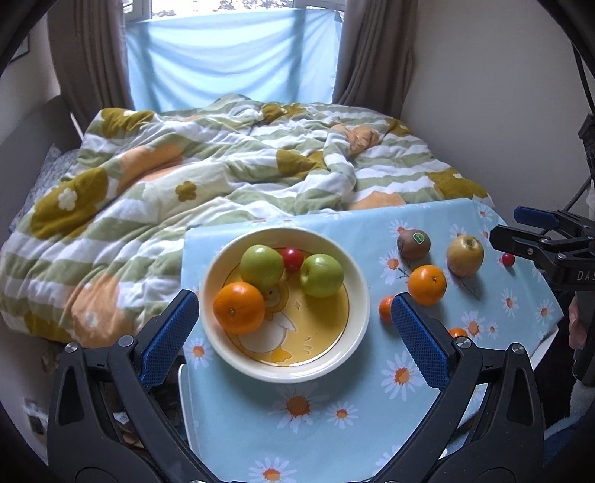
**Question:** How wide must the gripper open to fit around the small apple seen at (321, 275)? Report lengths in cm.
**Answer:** Just about 5.1 centimeters.

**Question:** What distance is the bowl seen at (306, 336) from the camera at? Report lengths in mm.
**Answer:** 249 millimeters.

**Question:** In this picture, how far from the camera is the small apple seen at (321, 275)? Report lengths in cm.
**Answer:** It's 25.4 centimeters away.

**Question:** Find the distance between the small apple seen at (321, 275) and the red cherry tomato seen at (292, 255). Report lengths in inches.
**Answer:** It's about 2.1 inches.

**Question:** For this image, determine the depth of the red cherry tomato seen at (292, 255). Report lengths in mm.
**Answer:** That's 291 millimeters.

